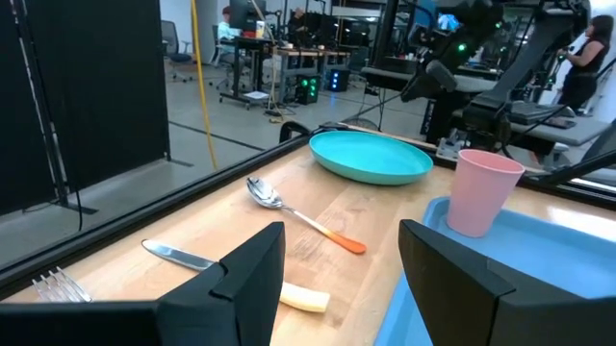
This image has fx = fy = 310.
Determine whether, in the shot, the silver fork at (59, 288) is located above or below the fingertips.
The silver fork at (59, 288) appears below the fingertips in the shot.
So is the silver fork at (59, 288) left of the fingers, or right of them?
Left, no doubt.
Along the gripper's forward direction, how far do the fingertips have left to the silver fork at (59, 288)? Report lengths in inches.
Approx. 4.6in.
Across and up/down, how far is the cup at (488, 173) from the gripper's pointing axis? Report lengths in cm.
Move the gripper 21.6cm right and 7.7cm down.
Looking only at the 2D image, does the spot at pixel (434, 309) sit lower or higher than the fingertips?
The spot at pixel (434, 309) is lower in the 2D image.
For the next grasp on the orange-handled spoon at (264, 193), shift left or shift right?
Easy: left.
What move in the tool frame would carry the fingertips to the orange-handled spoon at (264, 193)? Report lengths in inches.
Go 3.1in left, 4.8in down and 12.5in forward.
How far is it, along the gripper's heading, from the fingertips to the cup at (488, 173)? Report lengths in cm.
The cup at (488, 173) is 27.8cm ahead.
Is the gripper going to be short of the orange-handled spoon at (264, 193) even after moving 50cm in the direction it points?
No.
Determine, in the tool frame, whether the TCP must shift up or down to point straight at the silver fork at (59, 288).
It's down in the gripper's frame.
